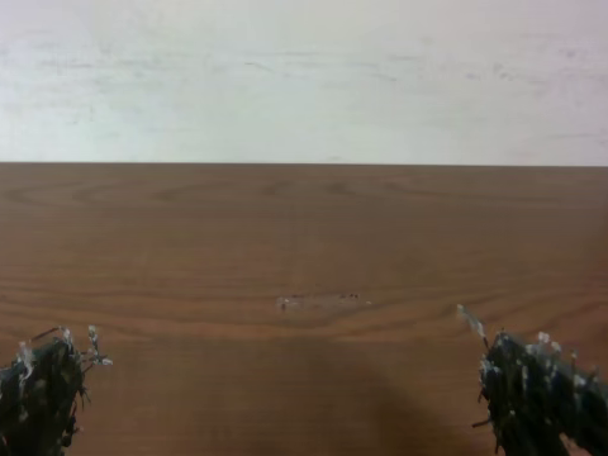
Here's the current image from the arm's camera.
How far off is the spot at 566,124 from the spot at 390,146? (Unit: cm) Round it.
~25 centimetres
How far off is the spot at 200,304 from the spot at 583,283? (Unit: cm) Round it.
~36 centimetres
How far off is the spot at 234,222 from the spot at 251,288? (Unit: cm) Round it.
~12 centimetres
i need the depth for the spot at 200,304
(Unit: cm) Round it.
~35 centimetres
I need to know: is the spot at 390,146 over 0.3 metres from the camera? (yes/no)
Yes
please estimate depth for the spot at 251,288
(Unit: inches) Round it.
~15 inches
